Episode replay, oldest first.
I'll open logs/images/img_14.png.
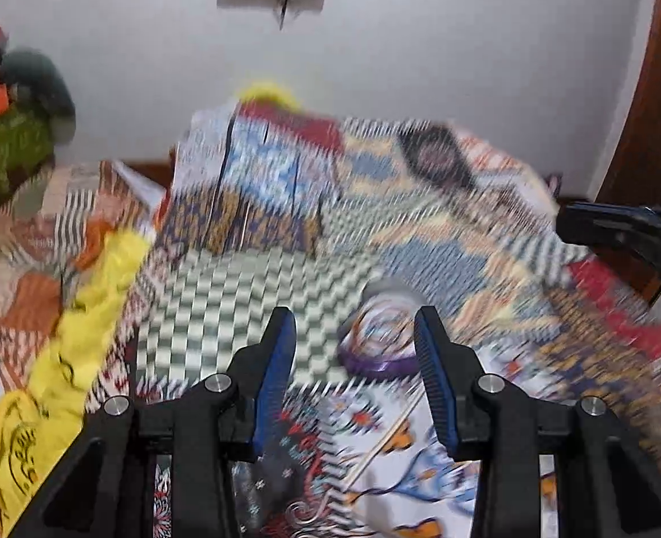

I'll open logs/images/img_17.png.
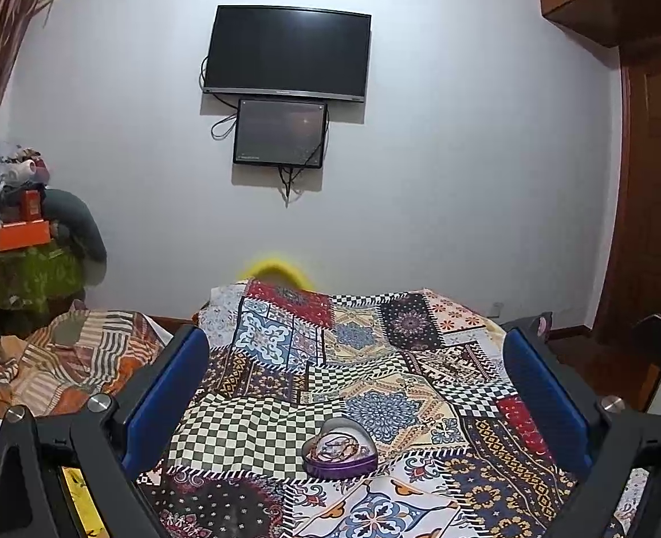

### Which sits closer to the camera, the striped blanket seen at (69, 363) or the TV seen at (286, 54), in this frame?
I'd say the striped blanket.

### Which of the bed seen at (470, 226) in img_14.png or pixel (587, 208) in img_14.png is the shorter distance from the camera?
It looks like pixel (587, 208) in img_14.png is nearer.

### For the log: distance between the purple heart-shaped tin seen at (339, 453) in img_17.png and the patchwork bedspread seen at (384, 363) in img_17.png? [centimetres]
Estimated: 29.1 cm.

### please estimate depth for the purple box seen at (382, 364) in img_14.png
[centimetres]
29.2 cm, roughly.

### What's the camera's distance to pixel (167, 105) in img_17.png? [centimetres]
That's 139.9 cm.

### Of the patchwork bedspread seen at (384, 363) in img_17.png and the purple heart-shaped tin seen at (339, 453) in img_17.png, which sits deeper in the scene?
The patchwork bedspread is further.

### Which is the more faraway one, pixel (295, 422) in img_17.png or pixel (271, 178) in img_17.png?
Pixel (271, 178) in img_17.png is more distant.

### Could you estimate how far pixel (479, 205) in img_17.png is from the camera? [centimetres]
Roughly 167.8 cm from the viewpoint.

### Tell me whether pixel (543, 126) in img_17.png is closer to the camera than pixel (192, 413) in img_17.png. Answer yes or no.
No

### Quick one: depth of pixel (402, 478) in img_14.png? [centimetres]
That's 22.0 cm.

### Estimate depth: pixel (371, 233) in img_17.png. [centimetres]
Close to 166.5 cm.

